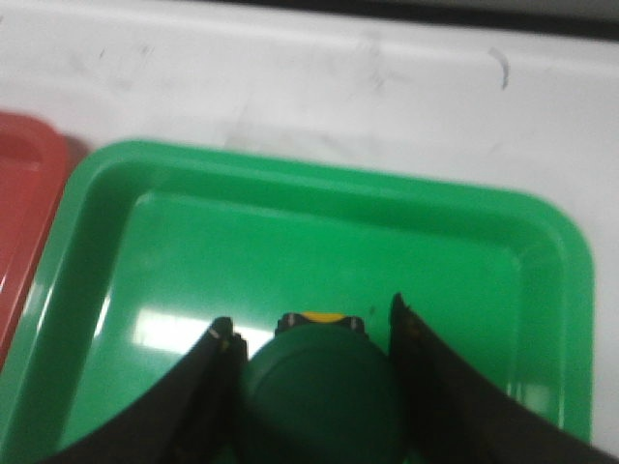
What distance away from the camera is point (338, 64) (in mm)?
288

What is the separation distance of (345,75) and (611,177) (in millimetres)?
155

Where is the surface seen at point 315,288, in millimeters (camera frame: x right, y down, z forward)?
(5, 36, 249)

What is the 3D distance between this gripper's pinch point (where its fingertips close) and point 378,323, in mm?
132

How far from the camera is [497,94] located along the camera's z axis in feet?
0.90

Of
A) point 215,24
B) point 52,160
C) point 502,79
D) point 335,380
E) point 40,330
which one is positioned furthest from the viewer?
point 215,24

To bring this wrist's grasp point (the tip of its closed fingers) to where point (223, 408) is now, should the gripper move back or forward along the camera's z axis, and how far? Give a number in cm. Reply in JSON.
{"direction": "back", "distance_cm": 2.3}

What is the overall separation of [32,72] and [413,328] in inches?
11.96

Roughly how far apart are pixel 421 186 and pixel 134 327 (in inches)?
6.41

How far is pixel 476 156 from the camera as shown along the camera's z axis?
26.3cm

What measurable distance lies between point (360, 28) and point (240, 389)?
256 mm

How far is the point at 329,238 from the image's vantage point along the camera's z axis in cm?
25.6

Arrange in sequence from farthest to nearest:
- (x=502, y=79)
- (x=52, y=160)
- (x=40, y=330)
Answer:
(x=502, y=79)
(x=52, y=160)
(x=40, y=330)

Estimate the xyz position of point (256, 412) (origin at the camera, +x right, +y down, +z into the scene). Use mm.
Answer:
(-9, 35, 86)

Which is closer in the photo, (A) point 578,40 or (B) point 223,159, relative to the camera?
(B) point 223,159

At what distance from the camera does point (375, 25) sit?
0.962 ft

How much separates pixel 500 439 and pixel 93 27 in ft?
1.09

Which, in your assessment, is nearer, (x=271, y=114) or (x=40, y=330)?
(x=40, y=330)

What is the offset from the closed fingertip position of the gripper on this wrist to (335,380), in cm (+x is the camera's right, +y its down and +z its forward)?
(0.2, -0.3, -2.9)

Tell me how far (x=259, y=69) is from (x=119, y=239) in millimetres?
130

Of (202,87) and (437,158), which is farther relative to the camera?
(202,87)

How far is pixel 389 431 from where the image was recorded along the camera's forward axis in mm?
85

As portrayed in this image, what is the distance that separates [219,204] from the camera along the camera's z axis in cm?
26.5

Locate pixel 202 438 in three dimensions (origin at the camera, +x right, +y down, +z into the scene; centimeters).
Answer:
(-1.7, 3.6, 7.9)

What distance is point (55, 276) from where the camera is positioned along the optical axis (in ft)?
0.76

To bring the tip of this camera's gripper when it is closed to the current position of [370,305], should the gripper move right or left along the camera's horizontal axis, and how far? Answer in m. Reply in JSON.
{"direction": "right", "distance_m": 0.030}

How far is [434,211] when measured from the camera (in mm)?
232
